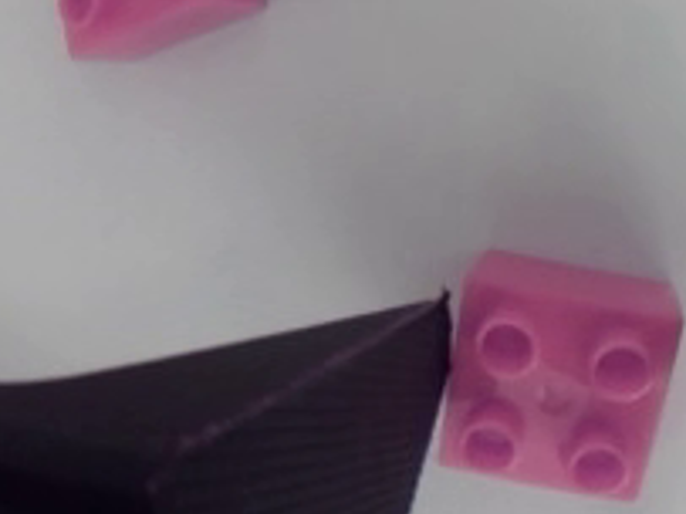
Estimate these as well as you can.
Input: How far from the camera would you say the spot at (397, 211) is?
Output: 128 mm
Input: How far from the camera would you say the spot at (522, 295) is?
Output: 105 mm
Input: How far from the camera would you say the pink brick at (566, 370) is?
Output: 105 mm
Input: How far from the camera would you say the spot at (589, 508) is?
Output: 129 mm
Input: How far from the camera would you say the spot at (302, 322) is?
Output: 139 mm
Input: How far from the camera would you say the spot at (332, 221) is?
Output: 132 mm
